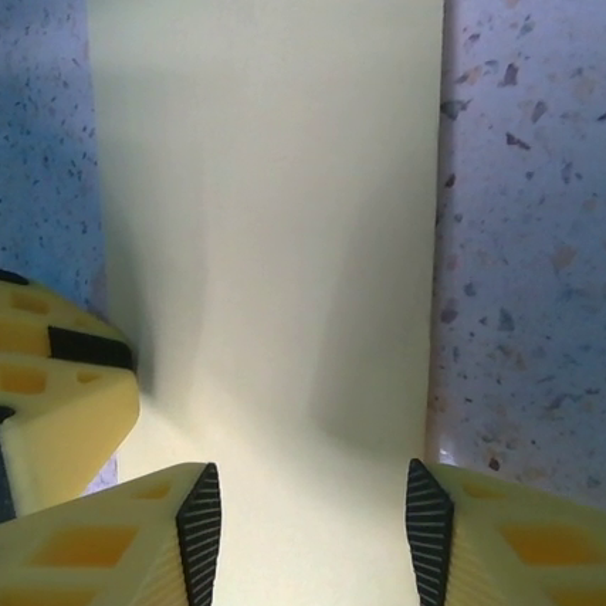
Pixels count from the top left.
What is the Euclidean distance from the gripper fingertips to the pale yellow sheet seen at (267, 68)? Around 3.2 inches to the pale yellow sheet seen at (267, 68).
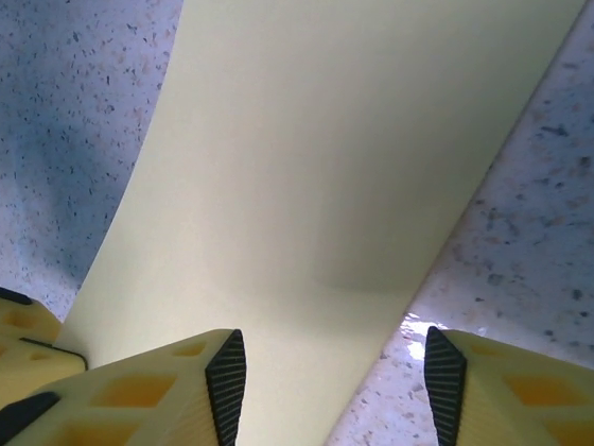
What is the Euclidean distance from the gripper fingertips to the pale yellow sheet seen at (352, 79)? Around 2.8 inches to the pale yellow sheet seen at (352, 79).
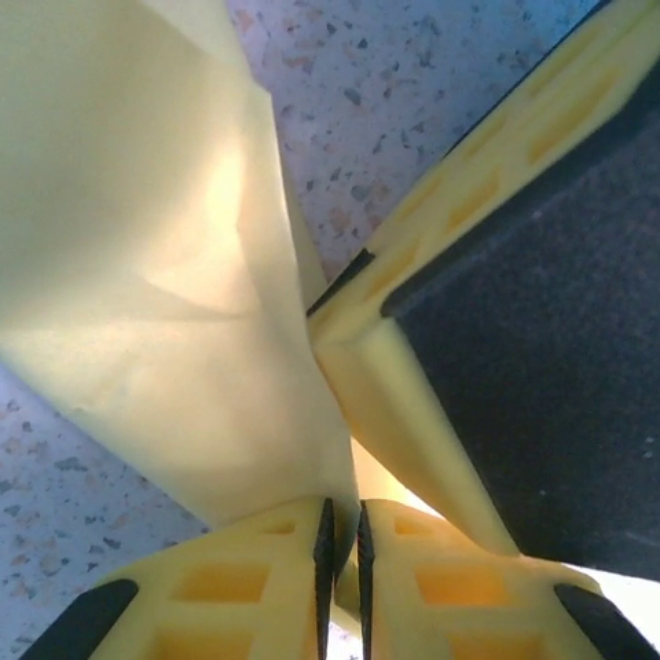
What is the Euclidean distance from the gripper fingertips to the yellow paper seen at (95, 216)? Around 2.6 inches to the yellow paper seen at (95, 216).
